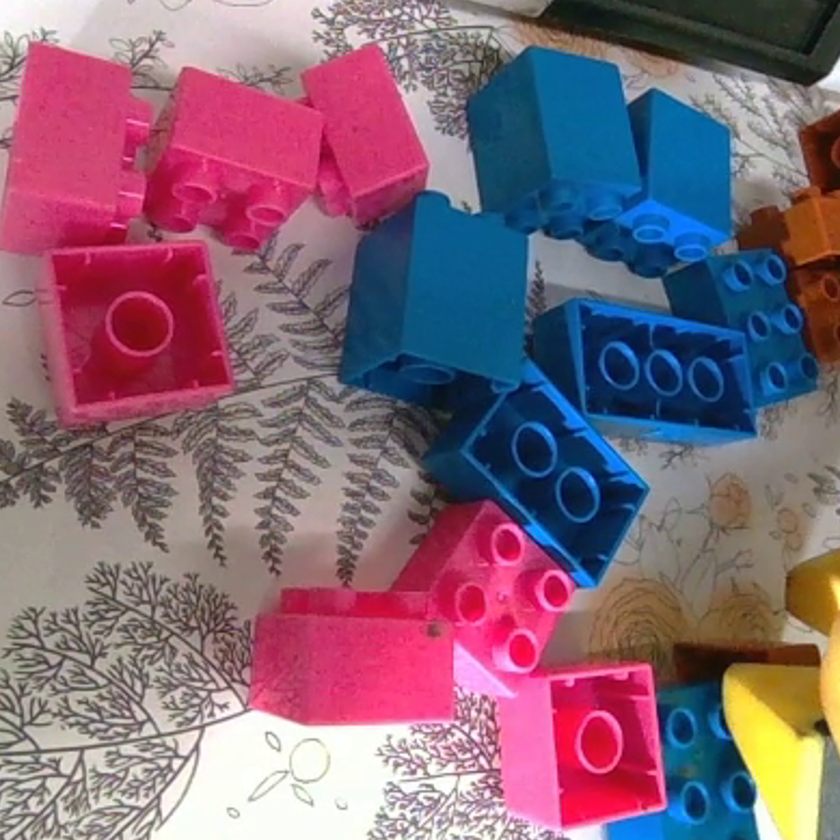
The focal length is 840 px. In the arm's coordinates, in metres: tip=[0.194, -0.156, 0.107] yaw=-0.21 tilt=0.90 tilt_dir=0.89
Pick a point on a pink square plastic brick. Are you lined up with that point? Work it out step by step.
Pink square plastic brick: pixel (579, 741)
Where the gripper would land if lowered vertically: (176, 648)
Gap right in the picture ≈ 0.084 m
Gap up in the picture ≈ -0.021 m
Picture right, in the arm's axes = (cos(yaw), sin(yaw)) = (cos(-0.21), sin(-0.21)) = (0.978, -0.208)
Picture up, in the arm's axes = (-sin(yaw), cos(yaw)) = (0.208, 0.978)
Move = gap right · picture right + gap up · picture up = 0.084 · (0.978, -0.208) + (-0.021) · (0.208, 0.978) = (0.078, -0.038) m
New position = tip + move = (0.194, -0.156) + (0.078, -0.038) = (0.272, -0.194) m
Length of the move = √(0.078² + (-0.038)²) = 0.087 m
Lined up (within 0.02 m)? 0.087 ≥ 0.02, so no
